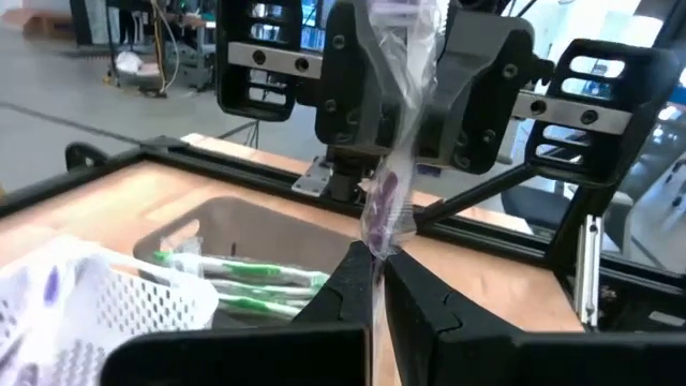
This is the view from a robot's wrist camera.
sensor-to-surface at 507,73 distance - 13.0cm.
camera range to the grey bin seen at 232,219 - 40.3cm.
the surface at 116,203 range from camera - 48.6cm.
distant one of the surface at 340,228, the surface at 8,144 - The surface at 8,144.
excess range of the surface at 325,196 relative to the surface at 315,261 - 18.9cm.
